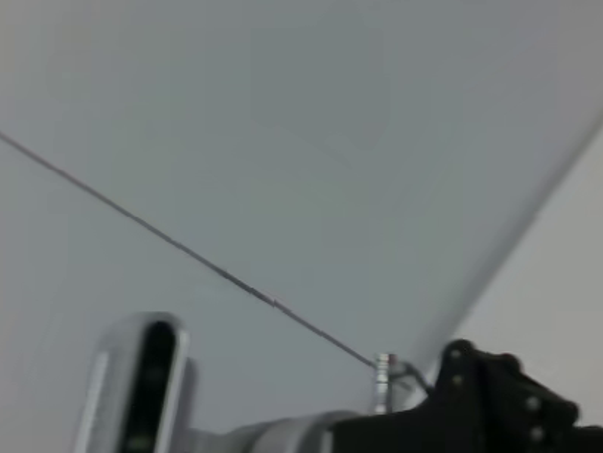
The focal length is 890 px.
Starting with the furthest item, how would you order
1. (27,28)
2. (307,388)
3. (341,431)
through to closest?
(307,388)
(27,28)
(341,431)

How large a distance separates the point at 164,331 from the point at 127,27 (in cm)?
42.8

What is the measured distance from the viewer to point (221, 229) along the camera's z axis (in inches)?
30.72

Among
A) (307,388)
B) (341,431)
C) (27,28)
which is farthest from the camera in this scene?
(307,388)

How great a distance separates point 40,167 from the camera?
0.740 m

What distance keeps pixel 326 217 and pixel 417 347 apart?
0.503ft

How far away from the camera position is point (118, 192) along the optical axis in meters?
0.755

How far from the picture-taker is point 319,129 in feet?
2.579

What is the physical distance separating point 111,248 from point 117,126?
0.344 feet

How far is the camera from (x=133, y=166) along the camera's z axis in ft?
2.474

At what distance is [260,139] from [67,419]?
29.6cm

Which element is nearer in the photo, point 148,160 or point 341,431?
point 341,431

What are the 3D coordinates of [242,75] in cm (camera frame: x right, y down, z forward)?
(-5.1, -13.0, 76.3)

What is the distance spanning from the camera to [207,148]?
0.766m

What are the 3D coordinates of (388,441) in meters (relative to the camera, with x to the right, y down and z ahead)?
(0.029, 0.073, 0.306)

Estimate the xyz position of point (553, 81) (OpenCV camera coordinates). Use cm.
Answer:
(23.1, -13.3, 82.4)

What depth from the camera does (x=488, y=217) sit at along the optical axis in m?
0.831

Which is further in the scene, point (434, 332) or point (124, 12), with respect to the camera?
point (434, 332)

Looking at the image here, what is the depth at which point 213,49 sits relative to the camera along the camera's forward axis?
29.68 inches

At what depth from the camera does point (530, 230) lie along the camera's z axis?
2.697ft

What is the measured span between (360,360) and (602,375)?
26.2 centimetres

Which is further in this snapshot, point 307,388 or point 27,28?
point 307,388

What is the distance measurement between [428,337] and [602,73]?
11.50 inches
